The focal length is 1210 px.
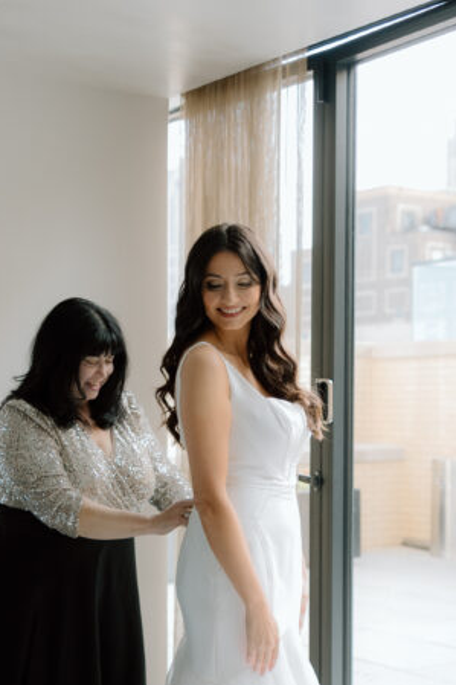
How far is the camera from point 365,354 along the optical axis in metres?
3.49

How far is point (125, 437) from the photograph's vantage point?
10.9 feet

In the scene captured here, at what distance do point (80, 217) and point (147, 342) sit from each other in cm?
45

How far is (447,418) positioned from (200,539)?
2.87 feet

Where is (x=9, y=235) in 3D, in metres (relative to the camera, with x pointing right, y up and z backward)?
(-0.65, 0.32, -3.65)

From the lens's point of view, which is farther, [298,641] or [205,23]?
[205,23]

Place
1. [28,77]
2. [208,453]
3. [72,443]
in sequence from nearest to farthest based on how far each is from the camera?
[208,453] < [72,443] < [28,77]

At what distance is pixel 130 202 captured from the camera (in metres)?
3.91

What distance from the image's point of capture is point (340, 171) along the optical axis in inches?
141

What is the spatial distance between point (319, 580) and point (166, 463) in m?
0.58

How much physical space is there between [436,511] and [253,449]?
32.0 inches

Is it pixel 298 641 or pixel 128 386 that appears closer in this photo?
pixel 298 641

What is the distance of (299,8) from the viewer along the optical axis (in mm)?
3189

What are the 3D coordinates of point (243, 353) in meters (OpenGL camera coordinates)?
(0.03, -0.03, -2.76)

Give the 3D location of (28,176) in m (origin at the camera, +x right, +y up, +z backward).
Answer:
(-0.60, 0.50, -3.70)

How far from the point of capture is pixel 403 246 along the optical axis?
339 cm

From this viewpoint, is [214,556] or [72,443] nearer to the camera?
[214,556]

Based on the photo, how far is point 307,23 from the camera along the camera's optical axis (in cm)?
331

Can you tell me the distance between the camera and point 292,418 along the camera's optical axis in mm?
2686

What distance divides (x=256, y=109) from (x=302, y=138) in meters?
0.21

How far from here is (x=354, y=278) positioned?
354 centimetres

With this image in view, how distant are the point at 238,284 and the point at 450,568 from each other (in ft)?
3.44

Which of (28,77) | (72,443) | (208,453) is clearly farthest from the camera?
(28,77)
